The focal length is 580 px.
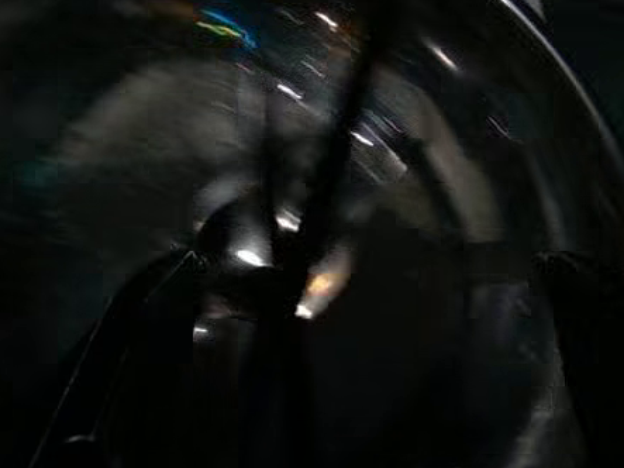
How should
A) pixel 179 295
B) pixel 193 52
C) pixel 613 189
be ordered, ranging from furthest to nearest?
pixel 193 52 > pixel 613 189 > pixel 179 295

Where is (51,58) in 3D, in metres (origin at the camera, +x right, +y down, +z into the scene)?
(-0.056, -0.038, 0.125)

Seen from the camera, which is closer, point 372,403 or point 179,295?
point 179,295

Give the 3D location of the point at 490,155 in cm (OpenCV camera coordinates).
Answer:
(4.6, -2.0, 14.5)

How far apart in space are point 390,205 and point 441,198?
1.3cm

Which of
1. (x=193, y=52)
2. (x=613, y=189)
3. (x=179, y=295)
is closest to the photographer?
(x=179, y=295)

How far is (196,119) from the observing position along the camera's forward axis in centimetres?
14.5

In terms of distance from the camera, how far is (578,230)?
0.445 feet

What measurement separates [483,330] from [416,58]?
0.234ft

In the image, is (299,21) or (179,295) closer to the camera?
(179,295)

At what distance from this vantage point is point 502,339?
145 millimetres

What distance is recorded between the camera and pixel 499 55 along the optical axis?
0.438 feet

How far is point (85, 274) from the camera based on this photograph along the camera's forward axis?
0.441 feet

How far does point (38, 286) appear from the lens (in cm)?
12.8

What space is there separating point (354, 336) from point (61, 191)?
7.9 centimetres

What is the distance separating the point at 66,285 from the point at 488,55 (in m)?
0.111

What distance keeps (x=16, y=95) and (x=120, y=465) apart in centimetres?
9.0

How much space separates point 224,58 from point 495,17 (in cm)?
6.5

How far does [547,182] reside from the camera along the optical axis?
0.457ft

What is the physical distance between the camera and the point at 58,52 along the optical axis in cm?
12.5

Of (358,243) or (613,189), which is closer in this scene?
(613,189)

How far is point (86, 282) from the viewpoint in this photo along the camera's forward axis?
13.4 cm

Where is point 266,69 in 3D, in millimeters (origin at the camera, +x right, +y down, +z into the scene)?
(-12, -42, 146)
